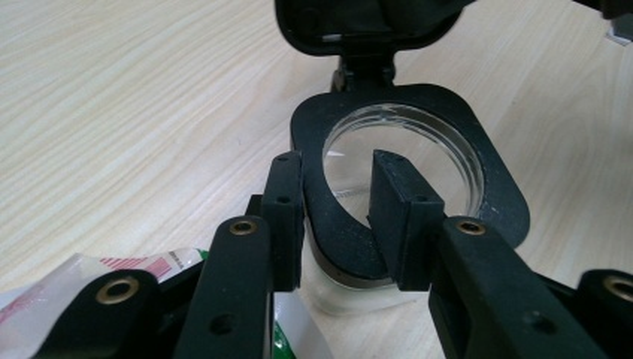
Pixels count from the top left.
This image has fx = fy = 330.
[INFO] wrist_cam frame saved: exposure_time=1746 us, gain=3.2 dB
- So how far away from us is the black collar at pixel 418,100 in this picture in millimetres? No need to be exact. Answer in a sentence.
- The distance between the lens and the black collar at pixel 418,100 is 135 mm.
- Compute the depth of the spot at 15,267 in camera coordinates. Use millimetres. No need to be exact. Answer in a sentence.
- From the lens, the spot at 15,267 is about 166 mm away.
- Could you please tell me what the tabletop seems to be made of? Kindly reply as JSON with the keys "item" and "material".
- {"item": "tabletop", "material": "light wood or wood-look laminate"}
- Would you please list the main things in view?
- Black gripper fingers, a clear container with a black rim and open lid, a plastic wrapper, and a wood-grain table.
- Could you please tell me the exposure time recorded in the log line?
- It was 1746 us.
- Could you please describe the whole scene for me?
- Two black gripper fingers reach in from the bottom of the photo towards a clear container with a black rim, whose black lid is open. It stands on a pale table with a wood-grain surface. A crinkled plastic wrapper with white, red and green on it lies at the lower left.
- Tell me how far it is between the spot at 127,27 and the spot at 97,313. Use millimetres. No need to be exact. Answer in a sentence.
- Measured point to point, the spot at 127,27 and the spot at 97,313 are 287 mm apart.
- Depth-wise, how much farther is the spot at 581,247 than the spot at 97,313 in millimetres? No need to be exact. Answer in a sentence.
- Relative to the camera, the spot at 581,247 is deeper than the spot at 97,313 by 143 mm.
